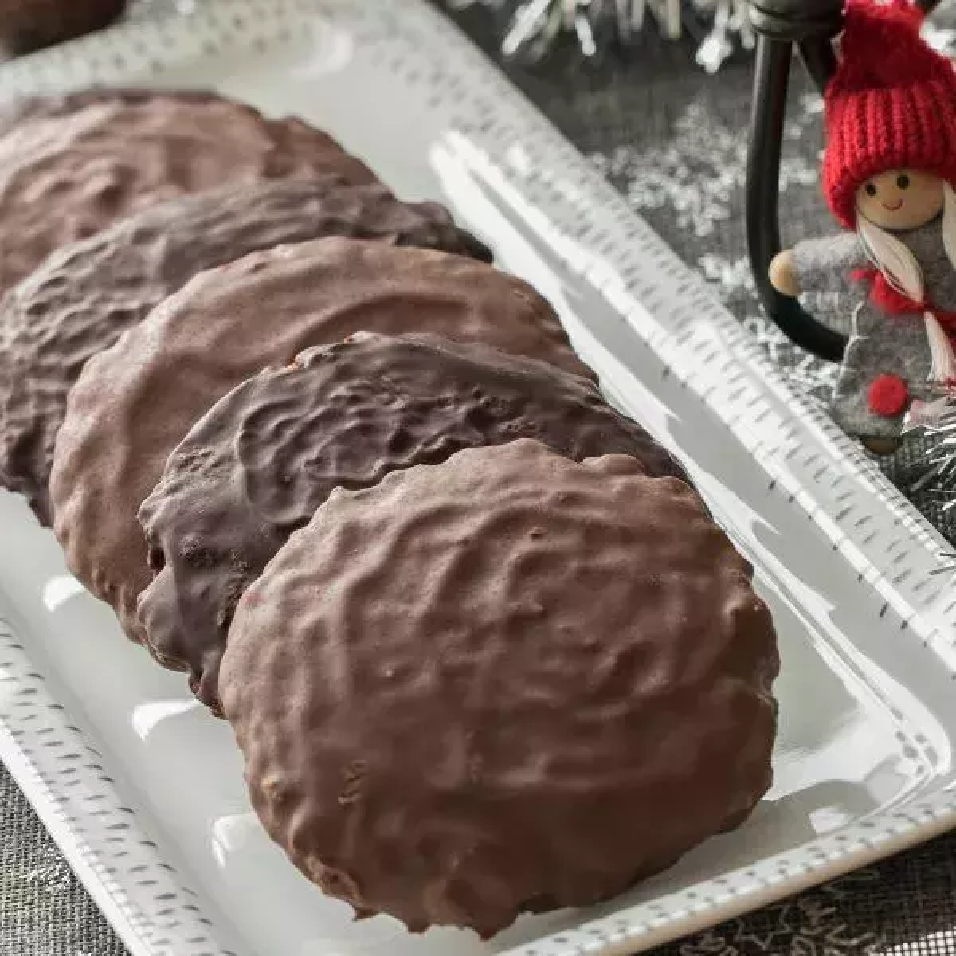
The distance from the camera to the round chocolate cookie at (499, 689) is 42.6 cm.
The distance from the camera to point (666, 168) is 61.3 cm.
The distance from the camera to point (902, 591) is 47.7 cm.
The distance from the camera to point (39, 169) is 54.1 cm.
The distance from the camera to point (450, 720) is 42.3 cm.
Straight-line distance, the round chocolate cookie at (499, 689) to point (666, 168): 21.4 cm.
